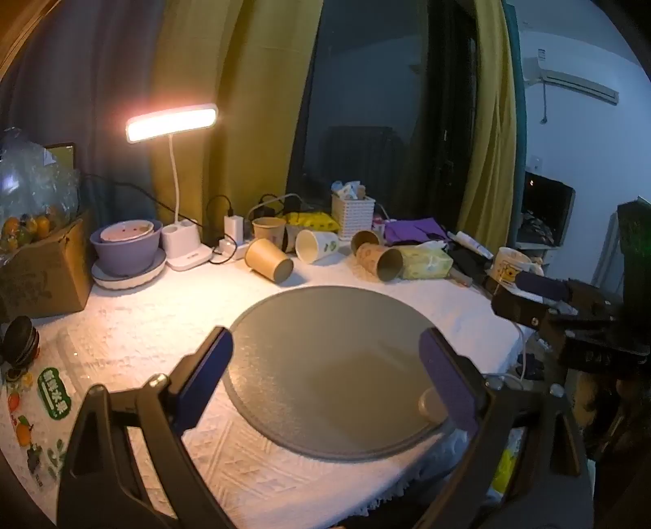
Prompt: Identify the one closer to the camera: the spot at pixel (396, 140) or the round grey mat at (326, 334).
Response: the round grey mat at (326, 334)

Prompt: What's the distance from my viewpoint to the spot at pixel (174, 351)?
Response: about 27 cm

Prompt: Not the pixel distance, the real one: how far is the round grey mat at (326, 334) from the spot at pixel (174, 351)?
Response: about 21 cm

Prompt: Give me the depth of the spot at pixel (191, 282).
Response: about 43 cm

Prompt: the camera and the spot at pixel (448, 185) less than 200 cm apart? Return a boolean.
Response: true

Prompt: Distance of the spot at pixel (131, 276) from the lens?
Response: about 37 cm

